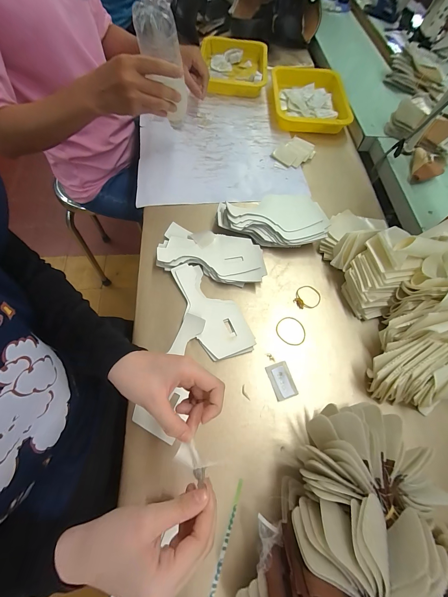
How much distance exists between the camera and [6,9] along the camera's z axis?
42.1 centimetres

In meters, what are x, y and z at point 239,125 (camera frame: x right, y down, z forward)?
(0.038, -0.439, 0.631)

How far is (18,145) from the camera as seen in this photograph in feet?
1.707

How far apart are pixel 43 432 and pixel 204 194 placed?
48.2 centimetres

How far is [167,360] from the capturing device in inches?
10.29

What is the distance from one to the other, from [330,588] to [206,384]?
0.690ft

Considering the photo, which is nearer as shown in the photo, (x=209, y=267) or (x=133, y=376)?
(x=133, y=376)

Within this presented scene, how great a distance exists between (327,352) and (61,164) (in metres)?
0.779

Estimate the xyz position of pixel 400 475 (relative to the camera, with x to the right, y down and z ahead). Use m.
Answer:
(0.213, 0.213, 0.300)

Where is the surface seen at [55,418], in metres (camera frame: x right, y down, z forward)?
(-0.207, 0.147, 0.305)

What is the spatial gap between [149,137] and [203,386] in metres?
0.618

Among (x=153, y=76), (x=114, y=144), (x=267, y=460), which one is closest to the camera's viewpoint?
(x=267, y=460)

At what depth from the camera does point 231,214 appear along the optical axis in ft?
1.533

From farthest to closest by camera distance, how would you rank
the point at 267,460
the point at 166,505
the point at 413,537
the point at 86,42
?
the point at 86,42
the point at 267,460
the point at 413,537
the point at 166,505

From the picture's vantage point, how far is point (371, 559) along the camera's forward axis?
224 millimetres

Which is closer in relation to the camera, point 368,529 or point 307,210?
point 368,529

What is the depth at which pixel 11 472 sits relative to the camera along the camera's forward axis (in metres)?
0.263

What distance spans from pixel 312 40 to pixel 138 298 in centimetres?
95.4

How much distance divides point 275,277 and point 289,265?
0.128 feet

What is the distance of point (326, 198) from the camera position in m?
0.564

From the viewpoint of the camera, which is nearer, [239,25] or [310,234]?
[310,234]

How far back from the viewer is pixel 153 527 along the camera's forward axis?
207mm

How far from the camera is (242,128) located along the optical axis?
0.629 m
